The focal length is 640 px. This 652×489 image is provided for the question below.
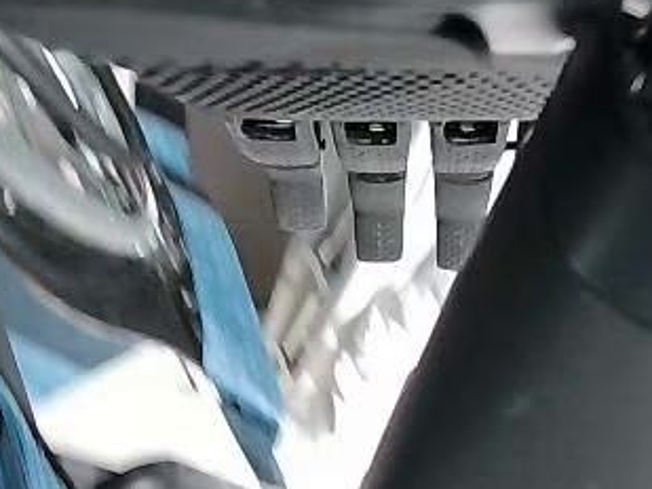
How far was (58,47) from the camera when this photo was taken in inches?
2.74

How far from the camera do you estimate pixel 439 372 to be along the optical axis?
65mm

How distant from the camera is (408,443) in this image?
0.07 meters

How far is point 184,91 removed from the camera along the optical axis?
0.10 m

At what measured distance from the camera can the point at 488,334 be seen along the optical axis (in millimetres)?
59

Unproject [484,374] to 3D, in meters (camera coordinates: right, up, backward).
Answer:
(0.015, -0.012, -0.059)

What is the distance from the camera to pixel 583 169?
5.3 cm

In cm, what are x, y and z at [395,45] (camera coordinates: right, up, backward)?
(0.7, 1.9, -6.4)

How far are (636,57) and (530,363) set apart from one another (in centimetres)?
2.7

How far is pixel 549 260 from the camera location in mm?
54

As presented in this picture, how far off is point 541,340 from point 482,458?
15 millimetres

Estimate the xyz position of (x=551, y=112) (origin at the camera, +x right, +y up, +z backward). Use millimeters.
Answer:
(21, 12, -58)

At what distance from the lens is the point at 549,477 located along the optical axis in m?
0.06

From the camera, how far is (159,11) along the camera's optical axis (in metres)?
0.06
